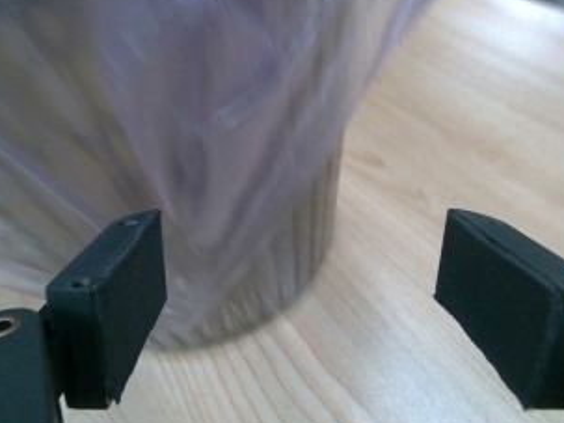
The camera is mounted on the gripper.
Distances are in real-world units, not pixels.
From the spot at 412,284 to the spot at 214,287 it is 0.11 meters.
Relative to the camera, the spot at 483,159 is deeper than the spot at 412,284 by 0.05 meters.
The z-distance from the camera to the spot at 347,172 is 0.27 meters.
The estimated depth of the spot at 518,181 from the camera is 0.25 meters.
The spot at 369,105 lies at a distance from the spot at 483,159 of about 0.09 meters.
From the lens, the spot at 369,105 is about 0.31 meters away.
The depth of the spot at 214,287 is 0.17 meters.
